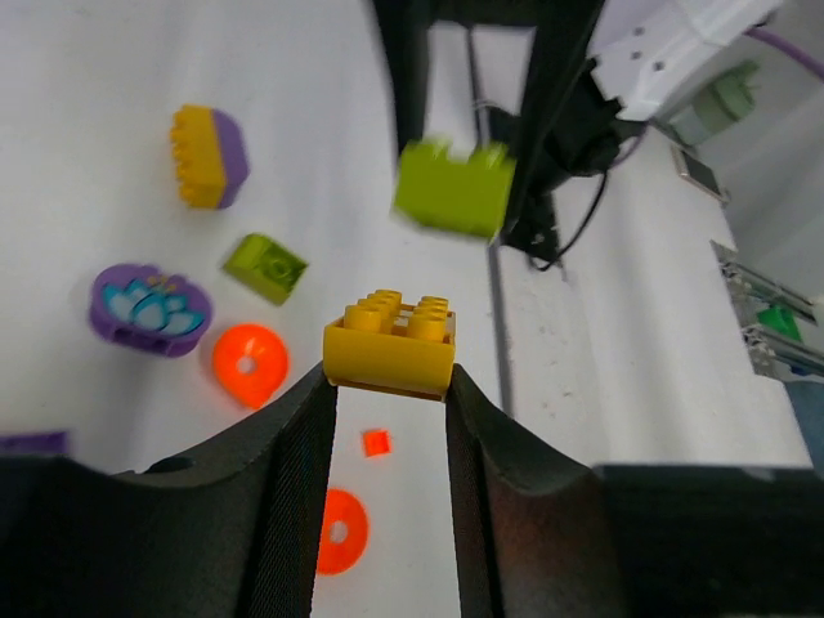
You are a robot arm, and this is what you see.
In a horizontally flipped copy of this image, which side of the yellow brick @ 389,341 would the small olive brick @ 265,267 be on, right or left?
right
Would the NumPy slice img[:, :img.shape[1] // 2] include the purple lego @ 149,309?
yes
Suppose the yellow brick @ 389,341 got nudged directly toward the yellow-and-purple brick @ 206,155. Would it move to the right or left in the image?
left
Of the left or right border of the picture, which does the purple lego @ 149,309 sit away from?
right
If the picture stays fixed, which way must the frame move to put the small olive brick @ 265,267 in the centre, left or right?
left
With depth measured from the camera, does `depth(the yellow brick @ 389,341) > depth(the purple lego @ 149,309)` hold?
no
